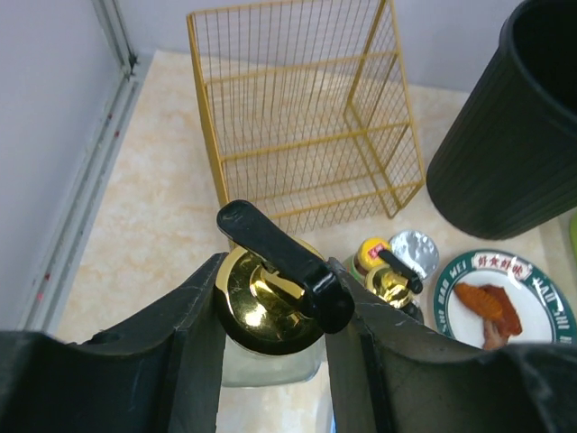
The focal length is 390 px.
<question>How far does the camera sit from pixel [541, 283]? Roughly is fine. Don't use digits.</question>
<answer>Fifty-seven centimetres</answer>
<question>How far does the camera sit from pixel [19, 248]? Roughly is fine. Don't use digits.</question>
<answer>Fifty-two centimetres</answer>
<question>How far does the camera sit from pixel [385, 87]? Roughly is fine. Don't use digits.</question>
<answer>Seventy-four centimetres</answer>
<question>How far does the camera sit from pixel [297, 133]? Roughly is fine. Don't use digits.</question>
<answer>Sixty-seven centimetres</answer>
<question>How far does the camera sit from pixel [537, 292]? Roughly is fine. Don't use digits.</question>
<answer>Fifty-seven centimetres</answer>
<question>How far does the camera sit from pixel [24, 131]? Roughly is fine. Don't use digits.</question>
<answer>Fifty centimetres</answer>
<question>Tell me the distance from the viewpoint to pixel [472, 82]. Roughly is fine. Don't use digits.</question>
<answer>Seventy-four centimetres</answer>
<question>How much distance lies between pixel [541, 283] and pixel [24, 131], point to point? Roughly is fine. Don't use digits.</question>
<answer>Seventy-five centimetres</answer>
